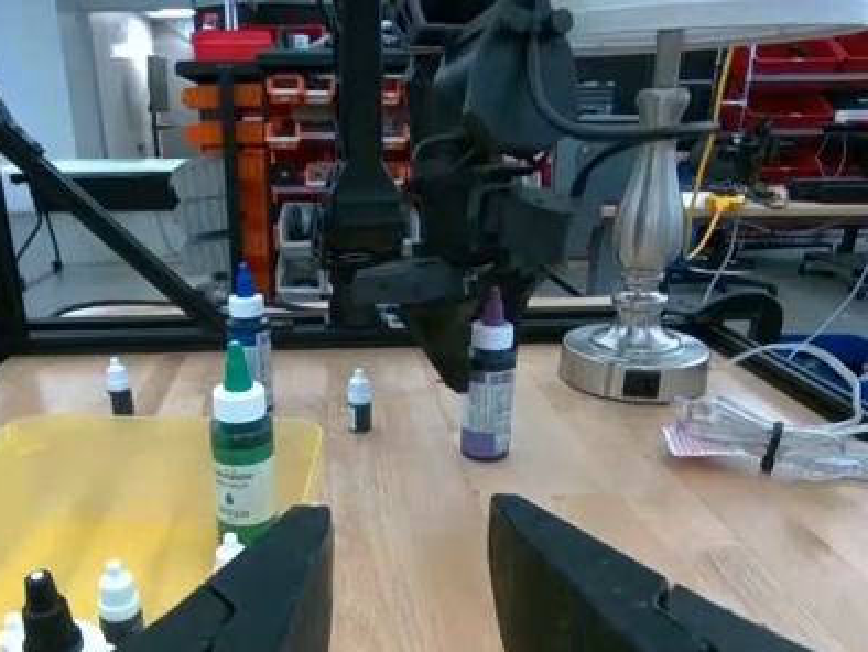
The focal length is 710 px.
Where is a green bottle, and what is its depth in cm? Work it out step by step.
Location: (243, 439)
Edges: (212, 444), (271, 442)
Apparent size = √((271 − 212)² + (444 − 442)²) = 59 px
Actual size ≈ 3.1 cm
Depth = focal length × actual size ÷ apparent size = 710 × 3.1 ÷ 59 = 37.3 cm
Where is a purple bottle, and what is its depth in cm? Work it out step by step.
Location: (487, 397)
Edges: (484, 460), (495, 286)
Apparent size = √((495 − 484)² + (460 − 286)²) = 174 px
Actual size ≈ 12.0 cm
Depth = focal length × actual size ÷ apparent size = 710 × 12.0 ÷ 174 = 49.0 cm
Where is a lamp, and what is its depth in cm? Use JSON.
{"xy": [635, 362], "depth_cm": 59.1}
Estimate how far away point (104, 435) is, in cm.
41.9
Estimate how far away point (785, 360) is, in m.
0.621
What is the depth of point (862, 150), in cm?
308.6
